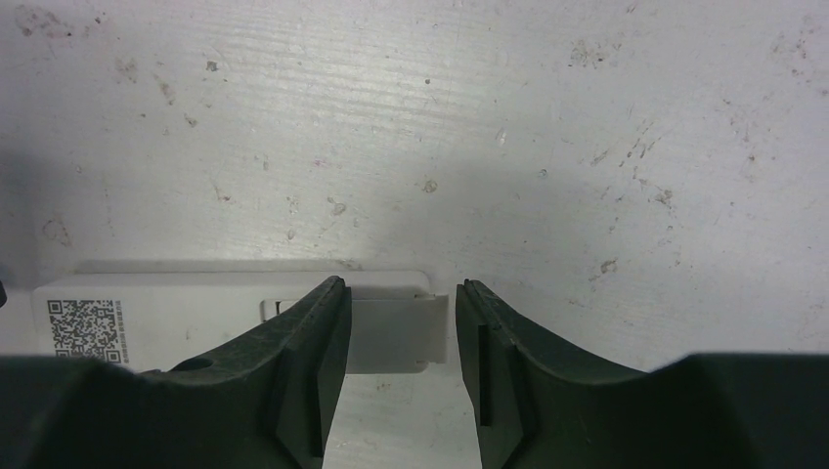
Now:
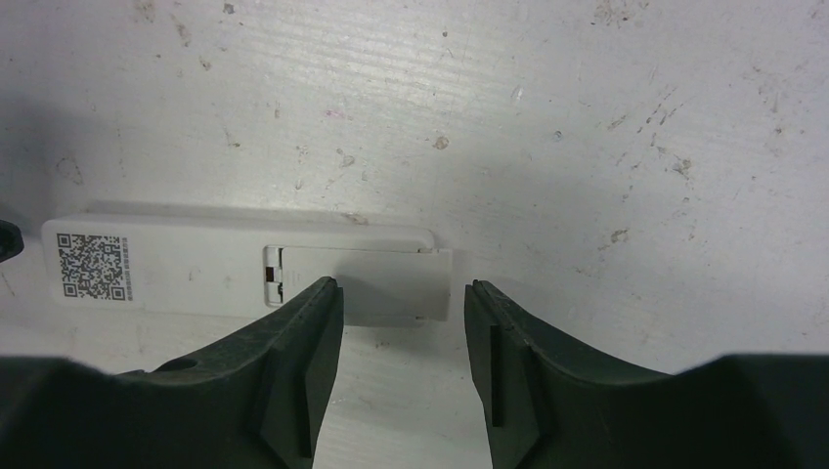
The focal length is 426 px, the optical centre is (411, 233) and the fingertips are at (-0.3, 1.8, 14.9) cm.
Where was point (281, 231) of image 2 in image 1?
[276, 281]
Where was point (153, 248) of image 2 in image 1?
[148, 308]
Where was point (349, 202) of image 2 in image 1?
[342, 249]
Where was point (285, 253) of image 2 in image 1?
[283, 306]
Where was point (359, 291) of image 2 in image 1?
[359, 339]
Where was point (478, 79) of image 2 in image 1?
[463, 123]
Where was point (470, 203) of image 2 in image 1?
[462, 243]
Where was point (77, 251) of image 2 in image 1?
[69, 317]
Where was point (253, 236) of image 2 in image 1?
[249, 289]
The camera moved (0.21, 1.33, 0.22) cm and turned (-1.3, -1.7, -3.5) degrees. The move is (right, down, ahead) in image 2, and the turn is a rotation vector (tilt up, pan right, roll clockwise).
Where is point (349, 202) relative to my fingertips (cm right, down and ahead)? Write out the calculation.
Match in image 1: (342, 249)
Lens distortion: small
Without the rotation = (342, 249) rotated by (1.3, 1.7, 3.5) degrees = (354, 235)
Parallax in y = 235 - 202 = 33 px
Pixels from centre = 235 - 233 = 2 px
Depth = (focal length * move down - pixels from centre * move ahead) / parallax = (426 * 1.33 - 2 * 0.22) / 33 = (566.58 - 0.44) / 33 = 566.14 / 33 = 17.2 cm
Right of the camera = (x - centre x) * depth / focal length = (349 - 411) * 17.2 / 426 = -2.5 cm
Down from the camera = (y - centre y) * depth / focal length = (202 - 233) * 17.2 / 426 = -1.3 cm
From the fingertips = (right, down, depth) - fingertips = (-2.5, -1.3, 17.2) - (-0.3, 1.8, 14.9) = (-2.2, -3.1, 2.3) cm
Would closing now pinch that exact spot? no
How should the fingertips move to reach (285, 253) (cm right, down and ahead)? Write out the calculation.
Match in image 1: (283, 306)
Lens distortion: small
Without the rotation = (283, 306) rotated by (1.3, 1.7, 3.5) degrees = (293, 288)
Parallax in y = 288 - 253 = 35 px
Pixels from centre = 288 - 233 = 55 px
Depth = (focal length * move down - pixels from centre * move ahead) / parallax = (426 * 1.33 - 55 * 0.22) / 35 = (566.58 - 12.1) / 35 = 554.48 / 35 = 15.8 cm
Right of the camera = (x - centre x) * depth / focal length = (285 - 411) * 15.8 / 426 = -4.7 cm
Down from the camera = (y - centre y) * depth / focal length = (253 - 233) * 15.8 / 426 = 0.7 cm
From the fingertips = (right, down, depth) - fingertips = (-4.7, 0.7, 15.8) - (-0.3, 1.8, 14.9) = (-4.4, -1.1, 0.9) cm
Would closing now pinch that exact spot? maybe
